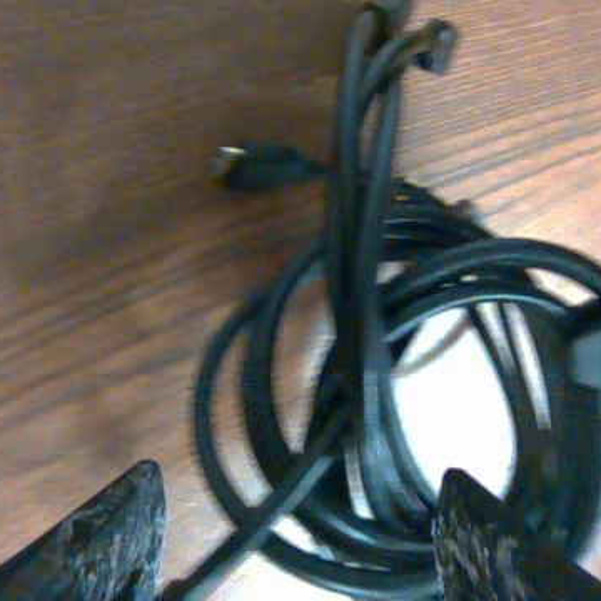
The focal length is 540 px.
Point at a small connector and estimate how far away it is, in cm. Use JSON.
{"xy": [256, 167], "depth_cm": 16.8}
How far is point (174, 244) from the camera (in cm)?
15.4
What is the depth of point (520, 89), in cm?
24.7
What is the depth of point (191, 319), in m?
0.157
